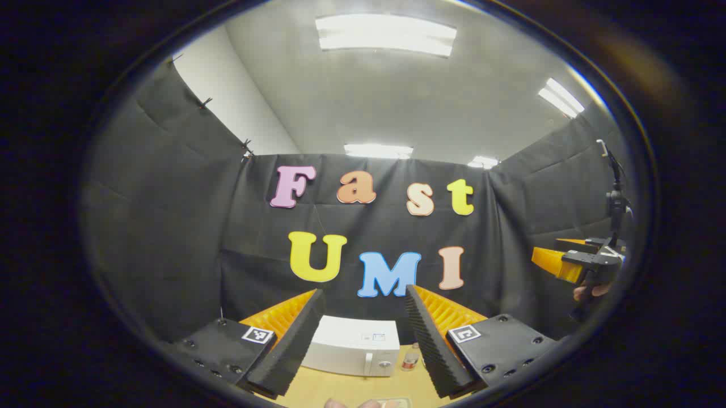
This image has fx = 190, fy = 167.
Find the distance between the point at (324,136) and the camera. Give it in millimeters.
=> 3036
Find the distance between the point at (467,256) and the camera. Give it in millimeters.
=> 1007
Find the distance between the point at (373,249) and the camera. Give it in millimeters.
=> 1037
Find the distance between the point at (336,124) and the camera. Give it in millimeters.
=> 2726
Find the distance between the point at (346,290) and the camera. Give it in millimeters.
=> 949
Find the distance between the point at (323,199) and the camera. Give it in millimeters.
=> 1151
